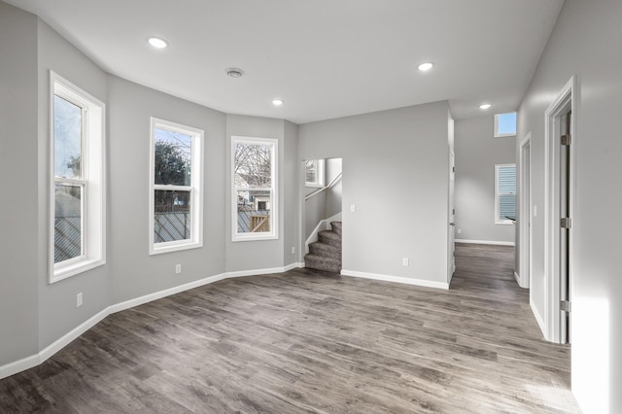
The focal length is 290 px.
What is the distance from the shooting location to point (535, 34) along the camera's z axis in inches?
100

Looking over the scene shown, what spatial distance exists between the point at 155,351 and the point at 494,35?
13.2 ft

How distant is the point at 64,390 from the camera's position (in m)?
2.02

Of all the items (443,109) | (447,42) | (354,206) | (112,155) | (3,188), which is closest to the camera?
(3,188)

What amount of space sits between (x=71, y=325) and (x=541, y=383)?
3.93 meters

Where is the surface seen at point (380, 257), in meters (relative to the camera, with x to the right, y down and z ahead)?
(1.12, 0.81, 4.73)

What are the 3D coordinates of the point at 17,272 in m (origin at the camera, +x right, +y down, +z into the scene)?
(-2.22, 0.50, 2.22)

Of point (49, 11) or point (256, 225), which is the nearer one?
point (49, 11)

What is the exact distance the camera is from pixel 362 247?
4895 mm

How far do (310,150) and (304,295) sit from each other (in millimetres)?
2679

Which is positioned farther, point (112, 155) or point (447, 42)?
point (112, 155)

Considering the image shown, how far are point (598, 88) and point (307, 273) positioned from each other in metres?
4.37

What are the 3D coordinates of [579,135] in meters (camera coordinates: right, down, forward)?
(1.68, -0.45, 1.82)

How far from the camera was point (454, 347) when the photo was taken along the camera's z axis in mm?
2580

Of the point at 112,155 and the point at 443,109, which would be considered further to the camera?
the point at 443,109

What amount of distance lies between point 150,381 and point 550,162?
3.73m

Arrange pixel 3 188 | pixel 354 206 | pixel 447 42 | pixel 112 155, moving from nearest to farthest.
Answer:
pixel 3 188, pixel 447 42, pixel 112 155, pixel 354 206

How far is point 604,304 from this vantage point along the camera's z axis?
58.7 inches

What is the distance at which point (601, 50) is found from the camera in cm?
154

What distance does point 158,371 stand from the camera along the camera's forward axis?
2236mm

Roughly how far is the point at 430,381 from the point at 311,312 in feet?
5.16

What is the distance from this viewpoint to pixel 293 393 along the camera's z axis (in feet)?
6.48

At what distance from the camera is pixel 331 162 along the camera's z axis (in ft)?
23.4
